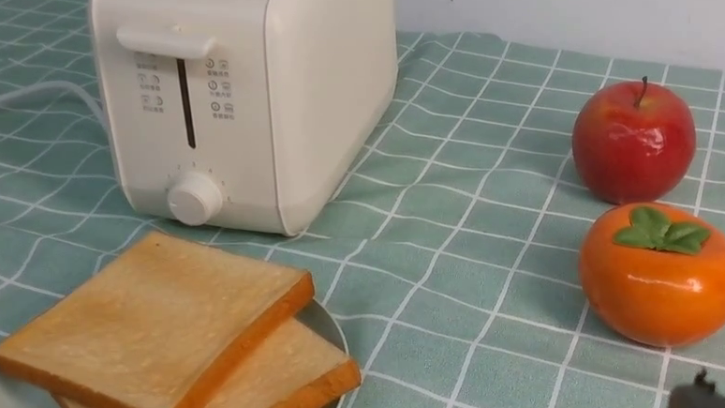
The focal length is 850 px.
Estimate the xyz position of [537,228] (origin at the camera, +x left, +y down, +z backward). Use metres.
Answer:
(-0.115, 0.016, -0.553)

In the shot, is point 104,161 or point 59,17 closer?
point 104,161

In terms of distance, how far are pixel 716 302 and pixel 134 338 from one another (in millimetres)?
291

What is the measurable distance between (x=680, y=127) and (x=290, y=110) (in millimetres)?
249

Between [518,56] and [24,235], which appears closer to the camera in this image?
[24,235]

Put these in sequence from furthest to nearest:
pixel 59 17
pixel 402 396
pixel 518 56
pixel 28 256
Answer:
pixel 59 17 → pixel 518 56 → pixel 28 256 → pixel 402 396

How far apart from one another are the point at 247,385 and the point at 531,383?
0.144 meters

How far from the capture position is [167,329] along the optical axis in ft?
1.392

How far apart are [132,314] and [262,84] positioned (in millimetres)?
143

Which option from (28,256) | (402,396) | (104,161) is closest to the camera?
(402,396)

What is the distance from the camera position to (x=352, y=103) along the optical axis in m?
0.588

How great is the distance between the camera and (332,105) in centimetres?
54.3

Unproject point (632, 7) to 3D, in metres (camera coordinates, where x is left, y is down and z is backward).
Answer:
(-0.244, -0.178, -0.772)

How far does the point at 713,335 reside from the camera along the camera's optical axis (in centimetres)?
45.8

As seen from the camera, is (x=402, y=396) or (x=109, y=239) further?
(x=109, y=239)

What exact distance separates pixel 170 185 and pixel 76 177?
139 mm

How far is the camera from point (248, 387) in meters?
0.399

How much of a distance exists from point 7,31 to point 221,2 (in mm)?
542

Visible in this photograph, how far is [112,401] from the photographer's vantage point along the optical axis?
0.388 meters

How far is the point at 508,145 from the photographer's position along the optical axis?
65.4 centimetres

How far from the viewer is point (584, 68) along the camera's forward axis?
2.535 feet

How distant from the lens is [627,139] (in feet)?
1.765

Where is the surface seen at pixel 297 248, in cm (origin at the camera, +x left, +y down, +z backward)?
(4.1, 2.8, -53.5)
